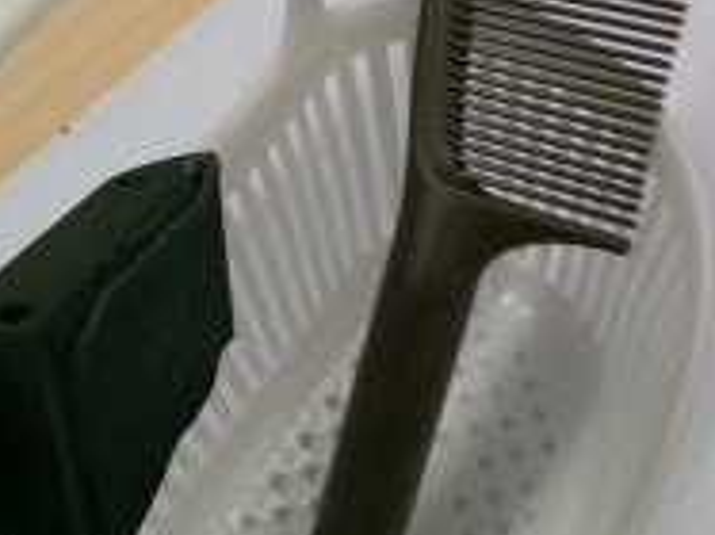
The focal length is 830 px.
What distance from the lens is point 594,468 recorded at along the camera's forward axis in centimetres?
20.3

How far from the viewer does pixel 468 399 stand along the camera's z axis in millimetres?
212

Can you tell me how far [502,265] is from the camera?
0.219 m

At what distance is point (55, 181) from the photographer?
26.8 cm

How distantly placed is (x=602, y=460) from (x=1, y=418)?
16.3 centimetres

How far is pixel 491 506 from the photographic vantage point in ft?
0.656

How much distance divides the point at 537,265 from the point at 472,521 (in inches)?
2.57

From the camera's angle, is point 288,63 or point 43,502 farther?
point 288,63

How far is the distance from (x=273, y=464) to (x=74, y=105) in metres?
0.166

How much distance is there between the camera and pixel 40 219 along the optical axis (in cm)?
26.4

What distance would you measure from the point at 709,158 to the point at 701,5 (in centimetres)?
7.0

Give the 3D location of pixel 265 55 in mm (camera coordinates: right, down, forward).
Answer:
(-30, -71, 282)

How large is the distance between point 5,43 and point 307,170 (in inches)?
3.34

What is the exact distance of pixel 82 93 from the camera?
1.015 ft

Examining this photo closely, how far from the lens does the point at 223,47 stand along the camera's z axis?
0.937 feet

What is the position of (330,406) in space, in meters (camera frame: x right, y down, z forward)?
(-0.005, 0.034, 0.211)

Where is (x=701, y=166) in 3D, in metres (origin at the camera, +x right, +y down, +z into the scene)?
(0.106, -0.031, 0.241)

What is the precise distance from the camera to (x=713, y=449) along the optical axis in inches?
7.90

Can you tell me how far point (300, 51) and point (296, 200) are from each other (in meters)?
0.035
